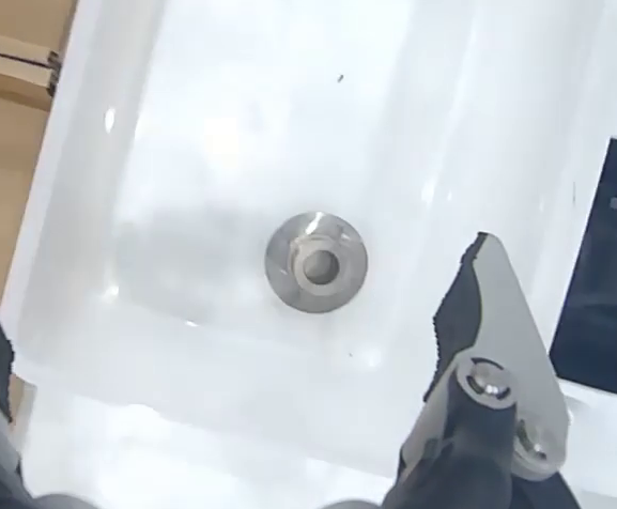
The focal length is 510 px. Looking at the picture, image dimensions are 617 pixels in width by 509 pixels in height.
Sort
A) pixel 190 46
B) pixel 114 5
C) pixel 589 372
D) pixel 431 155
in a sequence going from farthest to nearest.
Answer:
1. pixel 589 372
2. pixel 431 155
3. pixel 190 46
4. pixel 114 5

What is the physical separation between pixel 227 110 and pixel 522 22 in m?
0.174

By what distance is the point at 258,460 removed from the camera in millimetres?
306

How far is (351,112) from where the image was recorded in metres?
0.291

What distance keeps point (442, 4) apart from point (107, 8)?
19.4cm

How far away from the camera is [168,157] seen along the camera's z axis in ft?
0.905

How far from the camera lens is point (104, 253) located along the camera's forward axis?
0.274 meters

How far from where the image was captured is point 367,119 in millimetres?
293

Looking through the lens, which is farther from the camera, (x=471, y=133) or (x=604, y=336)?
(x=604, y=336)

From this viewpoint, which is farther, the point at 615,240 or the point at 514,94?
the point at 615,240

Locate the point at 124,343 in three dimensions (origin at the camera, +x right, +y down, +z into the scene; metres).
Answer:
(-0.103, 0.051, 0.281)

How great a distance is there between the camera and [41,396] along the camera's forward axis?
0.271 metres

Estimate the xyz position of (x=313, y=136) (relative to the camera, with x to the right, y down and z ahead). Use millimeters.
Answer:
(3, -66, 289)

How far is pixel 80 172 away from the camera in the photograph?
0.695 feet

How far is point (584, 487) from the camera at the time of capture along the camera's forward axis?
75.7 centimetres

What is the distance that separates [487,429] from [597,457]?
0.781 metres

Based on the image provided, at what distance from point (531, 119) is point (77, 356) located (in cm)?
28.1

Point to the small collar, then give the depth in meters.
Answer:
(320,262), 0.278 meters
